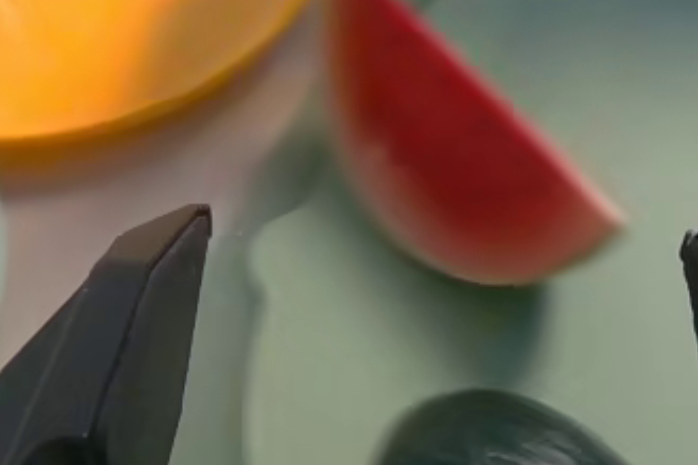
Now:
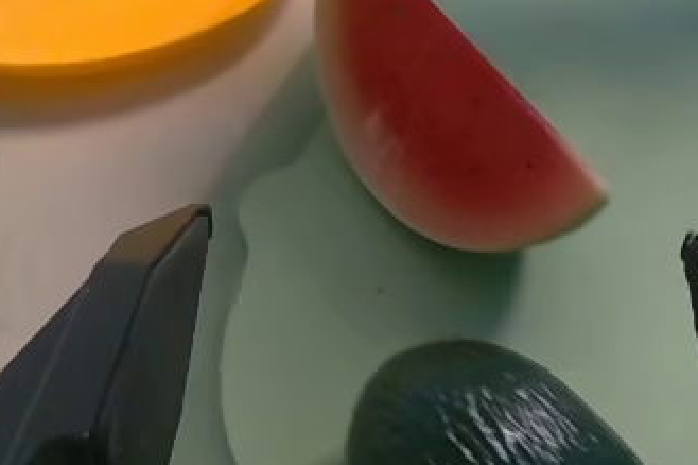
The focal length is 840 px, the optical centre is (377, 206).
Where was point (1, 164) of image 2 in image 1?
[18, 235]
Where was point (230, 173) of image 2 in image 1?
[240, 221]
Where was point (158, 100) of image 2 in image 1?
[165, 154]
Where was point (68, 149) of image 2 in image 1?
[81, 213]
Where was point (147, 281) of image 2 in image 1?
on the gripper
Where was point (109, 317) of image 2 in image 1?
on the gripper
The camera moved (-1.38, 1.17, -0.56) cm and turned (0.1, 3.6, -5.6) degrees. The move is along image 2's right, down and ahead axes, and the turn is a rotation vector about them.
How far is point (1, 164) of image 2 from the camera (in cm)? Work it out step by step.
Match in image 1: (18, 235)
Lens distortion: small
Without the rotation = (18, 235) rotated by (-0.1, -3.6, 5.6) degrees = (-47, 199)
Shift in x = -47 - 1 = -48 px
Pixels from centre = -47 - 377 = -424 px
Depth = (focal length * move right - pixels from centre * move ahead) / shift = (840 * (-1.38) - (-424) * (-0.56)) / (-48) = (-1159.2 - 237.44) / (-48) = -1396.64 / (-48) = 29.1 cm
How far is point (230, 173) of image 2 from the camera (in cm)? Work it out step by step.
Match in image 1: (240, 221)
Lens distortion: small
Without the rotation = (240, 221) rotated by (-0.1, -3.6, 5.6) degrees = (184, 206)
Shift in x = 184 - 230 = -46 px
Pixels from centre = 184 - 377 = -193 px
Depth = (focal length * move right - pixels from centre * move ahead) / shift = (840 * (-1.38) - (-193) * (-0.56)) / (-46) = (-1159.2 - 108.08) / (-46) = -1267.28 / (-46) = 27.5 cm
